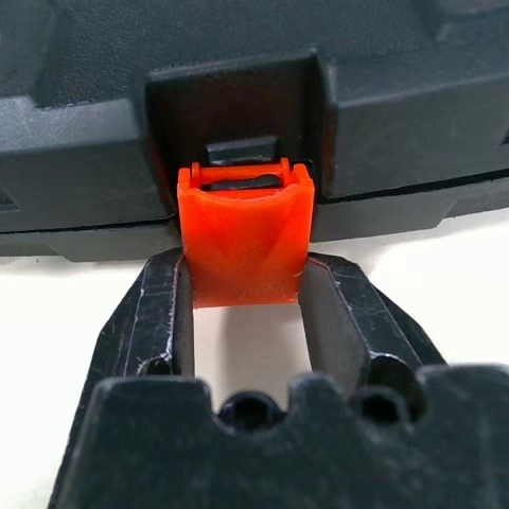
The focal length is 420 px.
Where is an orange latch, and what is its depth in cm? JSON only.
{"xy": [244, 214], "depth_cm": 8.4}
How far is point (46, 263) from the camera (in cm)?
14.0
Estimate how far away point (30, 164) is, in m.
0.080
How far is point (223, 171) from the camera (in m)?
0.088
